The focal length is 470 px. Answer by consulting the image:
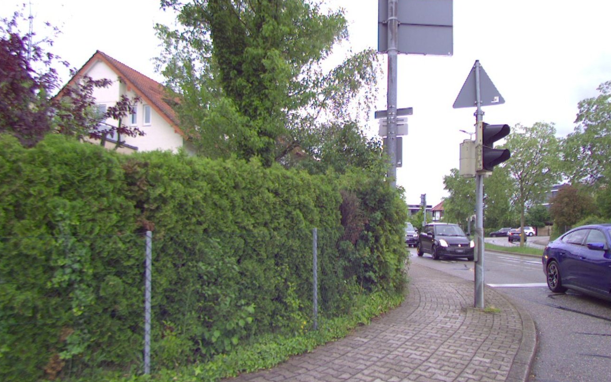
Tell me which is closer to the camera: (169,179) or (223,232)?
(169,179)

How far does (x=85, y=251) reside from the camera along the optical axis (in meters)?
3.74

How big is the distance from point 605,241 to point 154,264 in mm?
7747

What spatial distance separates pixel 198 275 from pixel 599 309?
6.89 m

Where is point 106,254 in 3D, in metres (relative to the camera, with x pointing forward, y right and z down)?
(3.90, -1.63, 0.51)

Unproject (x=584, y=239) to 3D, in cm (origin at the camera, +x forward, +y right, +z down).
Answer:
(905, 557, 92)

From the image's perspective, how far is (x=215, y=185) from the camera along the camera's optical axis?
4.91 meters

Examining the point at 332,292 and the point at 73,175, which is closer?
the point at 73,175

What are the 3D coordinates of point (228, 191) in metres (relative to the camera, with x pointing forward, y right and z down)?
(5.03, -0.82, 0.02)

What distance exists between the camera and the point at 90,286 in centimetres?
377

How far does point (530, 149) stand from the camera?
79.6ft

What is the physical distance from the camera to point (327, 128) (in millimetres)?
15095

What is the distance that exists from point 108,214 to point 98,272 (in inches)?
18.4

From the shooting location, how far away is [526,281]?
11196mm

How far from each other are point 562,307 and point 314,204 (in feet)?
16.1

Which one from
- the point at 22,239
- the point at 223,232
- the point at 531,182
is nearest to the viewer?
the point at 22,239

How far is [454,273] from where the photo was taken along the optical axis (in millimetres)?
12578

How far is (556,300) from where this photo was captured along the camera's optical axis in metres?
8.55

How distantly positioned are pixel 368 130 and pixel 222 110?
30.3ft

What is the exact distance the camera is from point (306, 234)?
5951mm

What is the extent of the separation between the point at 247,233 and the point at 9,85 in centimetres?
283

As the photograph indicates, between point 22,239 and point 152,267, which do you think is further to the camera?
point 152,267

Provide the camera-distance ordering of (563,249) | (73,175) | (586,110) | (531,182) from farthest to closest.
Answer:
(531,182)
(586,110)
(563,249)
(73,175)
